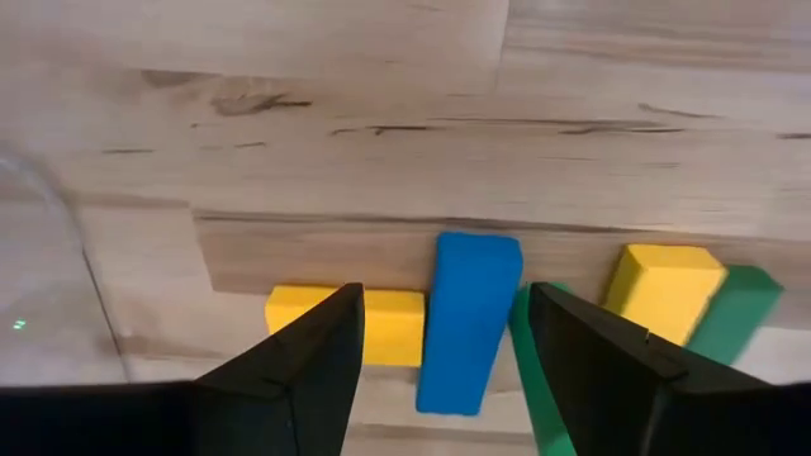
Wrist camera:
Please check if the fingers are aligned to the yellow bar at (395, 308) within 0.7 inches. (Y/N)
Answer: N.
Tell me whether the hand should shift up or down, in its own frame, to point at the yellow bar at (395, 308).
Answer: Down.
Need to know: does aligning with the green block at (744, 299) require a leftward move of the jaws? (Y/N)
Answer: N.
